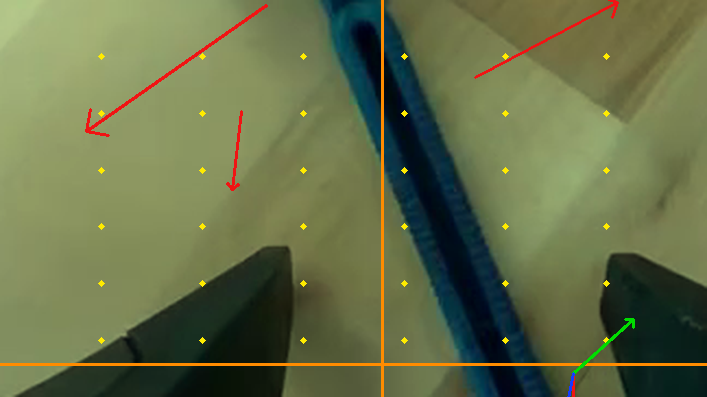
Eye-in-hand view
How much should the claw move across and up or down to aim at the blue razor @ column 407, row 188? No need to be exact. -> 7 millimetres to the left and 16 millimetres up.
